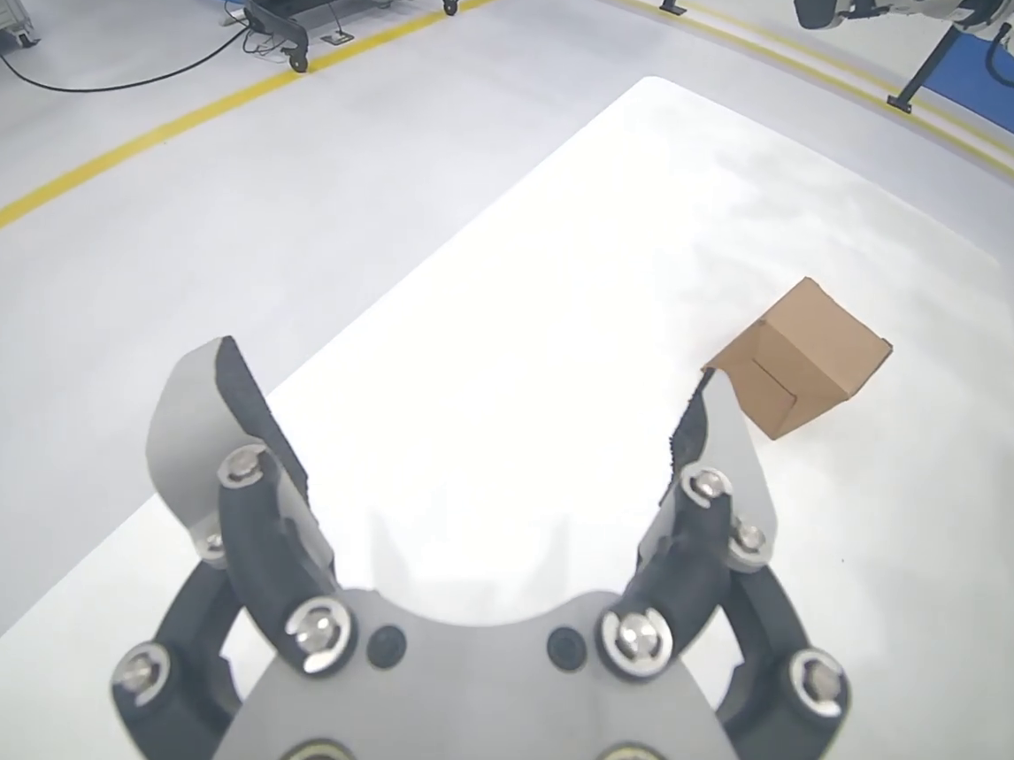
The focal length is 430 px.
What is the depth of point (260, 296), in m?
1.12
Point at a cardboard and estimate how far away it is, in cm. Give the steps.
Position in the image: (807, 353)
Edge pixels: (763, 316), (839, 402)
Apparent size = sqrt((839 - 763)**2 + (402 - 316)**2) = 115 px
Real size ~ 7.8 cm
Depth = focal length * real size / apparent size = 430 * 7.8 / 115 = 29.2 cm
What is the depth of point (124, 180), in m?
1.33
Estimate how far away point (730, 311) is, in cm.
41.1
